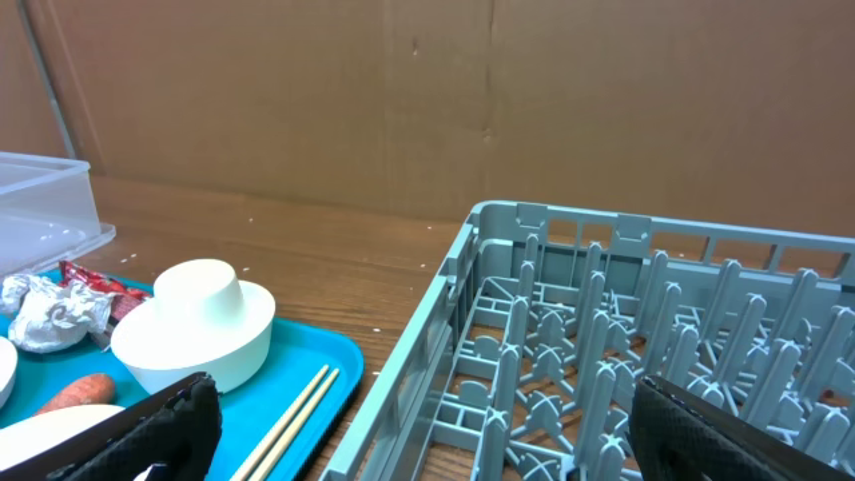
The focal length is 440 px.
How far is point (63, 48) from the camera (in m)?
0.756
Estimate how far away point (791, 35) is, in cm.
44.0
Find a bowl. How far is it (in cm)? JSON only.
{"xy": [197, 329], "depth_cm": 32.1}
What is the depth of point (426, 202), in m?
0.649
